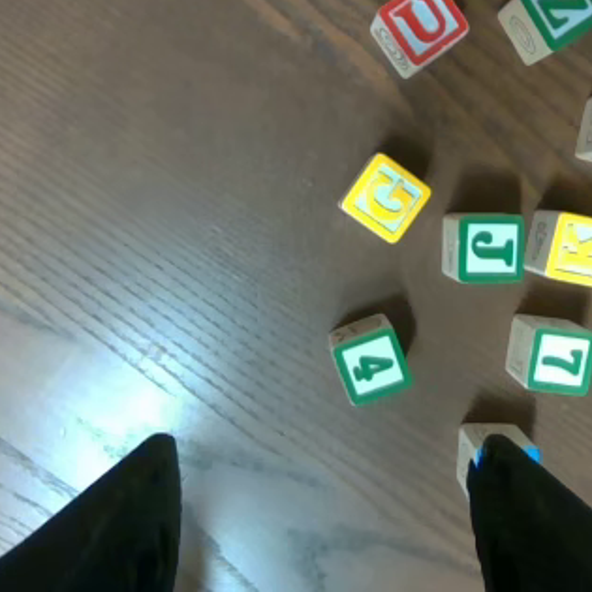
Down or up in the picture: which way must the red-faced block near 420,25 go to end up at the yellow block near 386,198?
Down.
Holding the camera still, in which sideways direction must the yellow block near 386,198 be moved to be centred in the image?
Left.
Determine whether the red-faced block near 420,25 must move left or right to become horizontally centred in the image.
Left.
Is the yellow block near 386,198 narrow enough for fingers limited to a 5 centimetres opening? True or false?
True.
